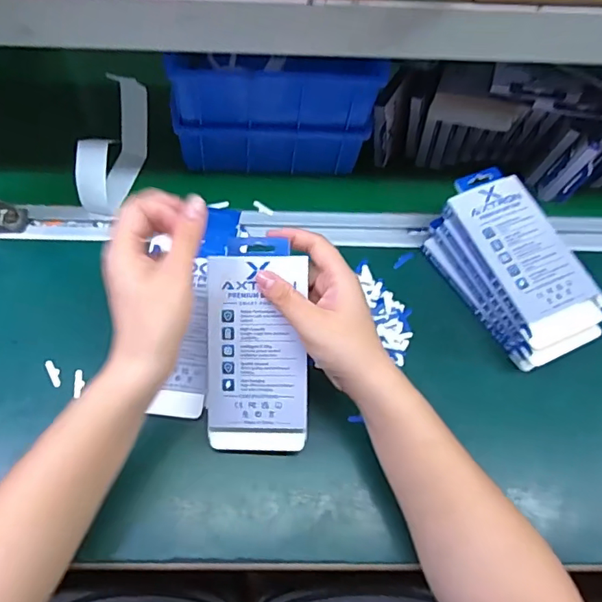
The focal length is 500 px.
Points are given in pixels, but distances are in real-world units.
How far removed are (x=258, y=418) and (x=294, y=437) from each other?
35 millimetres

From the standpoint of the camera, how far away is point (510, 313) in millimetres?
457

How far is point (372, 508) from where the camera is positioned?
406 millimetres

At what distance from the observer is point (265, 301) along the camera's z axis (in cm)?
38.8

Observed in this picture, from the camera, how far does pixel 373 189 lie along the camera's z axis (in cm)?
62.8

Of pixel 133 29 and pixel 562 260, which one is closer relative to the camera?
pixel 133 29

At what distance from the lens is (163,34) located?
0.378 meters

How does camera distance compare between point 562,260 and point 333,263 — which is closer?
point 333,263

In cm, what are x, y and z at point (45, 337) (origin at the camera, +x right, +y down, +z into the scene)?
(-23.4, 3.4, 44.2)

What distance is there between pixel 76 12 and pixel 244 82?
0.161 metres

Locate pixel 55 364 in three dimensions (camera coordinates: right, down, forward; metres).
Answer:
(-0.221, 0.057, 0.433)

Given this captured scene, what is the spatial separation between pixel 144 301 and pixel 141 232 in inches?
1.91

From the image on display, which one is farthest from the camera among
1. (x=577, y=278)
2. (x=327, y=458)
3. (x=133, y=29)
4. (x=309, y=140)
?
(x=309, y=140)

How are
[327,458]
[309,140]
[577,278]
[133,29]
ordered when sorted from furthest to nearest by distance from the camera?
[309,140] → [577,278] → [327,458] → [133,29]

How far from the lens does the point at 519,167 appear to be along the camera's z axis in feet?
1.907

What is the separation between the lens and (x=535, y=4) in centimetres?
36.1

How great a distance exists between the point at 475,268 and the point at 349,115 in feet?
0.613

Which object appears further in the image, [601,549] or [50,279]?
[50,279]

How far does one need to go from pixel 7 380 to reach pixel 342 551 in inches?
12.61

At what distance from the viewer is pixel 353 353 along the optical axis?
370mm

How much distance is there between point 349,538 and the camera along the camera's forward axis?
396mm

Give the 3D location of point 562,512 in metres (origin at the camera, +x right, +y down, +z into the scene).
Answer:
(0.213, 0.174, 0.420)

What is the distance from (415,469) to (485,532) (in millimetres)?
59
